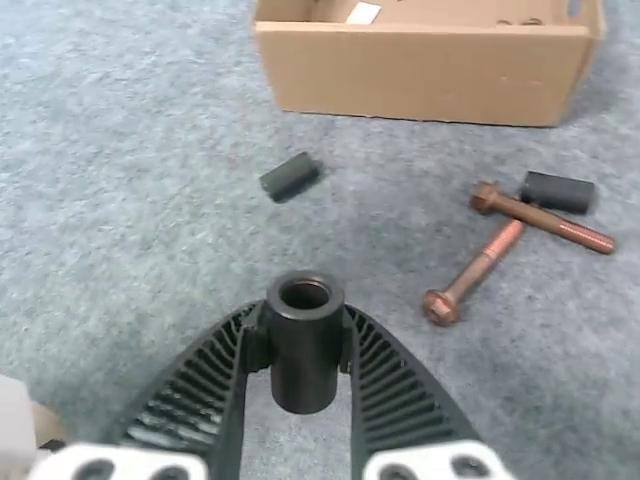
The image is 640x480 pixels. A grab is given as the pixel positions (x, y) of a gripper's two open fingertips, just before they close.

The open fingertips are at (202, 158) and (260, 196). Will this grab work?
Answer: No

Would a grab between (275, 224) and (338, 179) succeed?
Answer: No

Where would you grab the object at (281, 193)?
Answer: [[276, 164], [307, 202]]

